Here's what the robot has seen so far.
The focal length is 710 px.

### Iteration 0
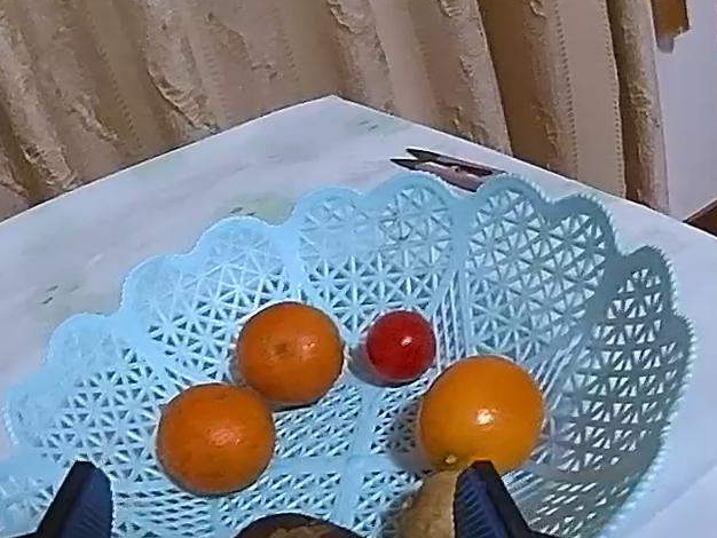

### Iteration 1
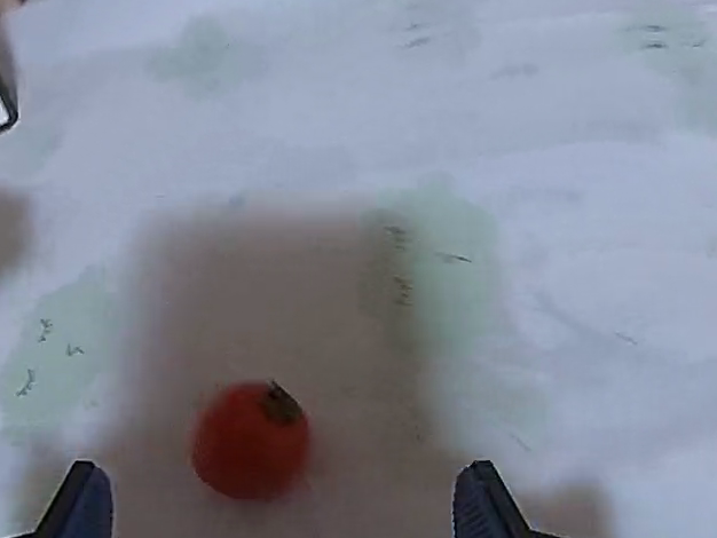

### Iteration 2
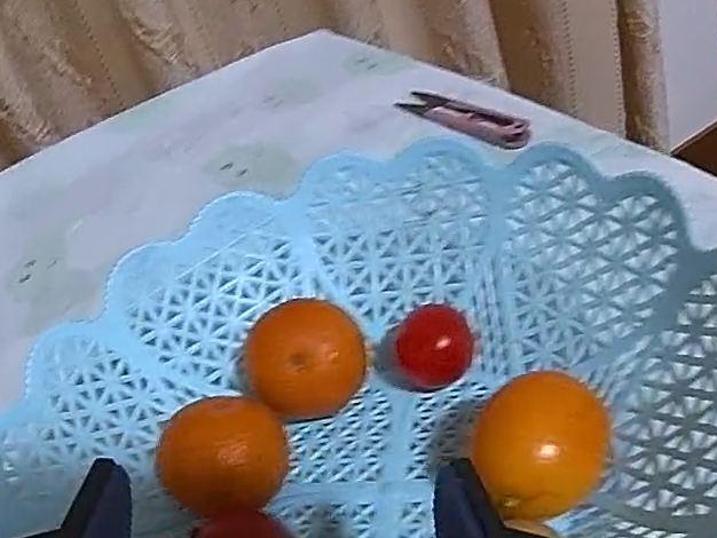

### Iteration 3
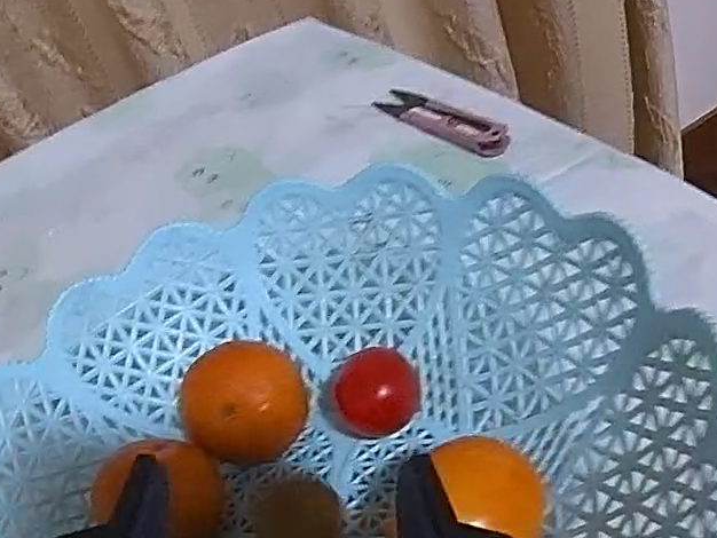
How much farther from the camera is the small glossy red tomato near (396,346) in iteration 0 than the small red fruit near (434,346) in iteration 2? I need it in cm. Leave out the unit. 3.6
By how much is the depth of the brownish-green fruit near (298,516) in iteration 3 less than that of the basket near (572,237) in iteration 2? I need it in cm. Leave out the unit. 2.9
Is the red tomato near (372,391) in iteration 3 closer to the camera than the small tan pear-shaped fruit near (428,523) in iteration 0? no
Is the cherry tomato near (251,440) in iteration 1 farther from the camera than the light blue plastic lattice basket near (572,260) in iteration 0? no
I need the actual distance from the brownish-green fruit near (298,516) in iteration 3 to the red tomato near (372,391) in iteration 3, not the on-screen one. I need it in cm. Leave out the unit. 4.4
